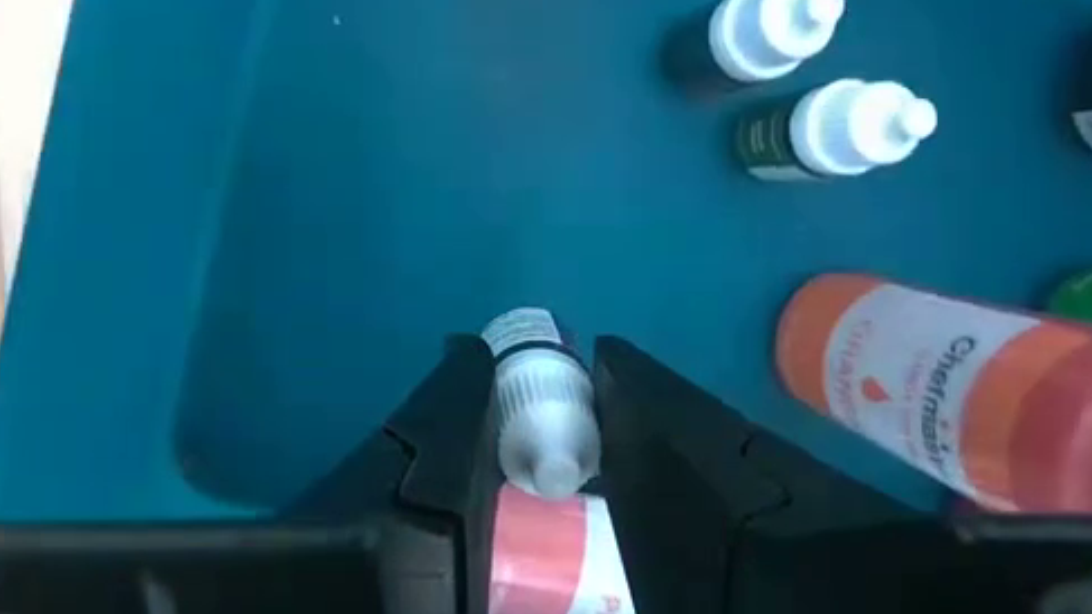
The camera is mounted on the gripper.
Query: To slide the small whitish food coloring bottle at pixel column 857, row 124 horizontally in the image until it touches the pink-labelled bottle at pixel column 1025, row 402, which way does the small whitish food coloring bottle at pixel column 857, row 124 move, left or right?
Result: right
Query: Suppose the pink-labelled bottle at pixel column 1025, row 402 stays put and the small whitish food coloring bottle at pixel column 857, row 124 gets nudged toward it. Seen from the camera, does the small whitish food coloring bottle at pixel column 857, row 124 slide right or left?
Result: right
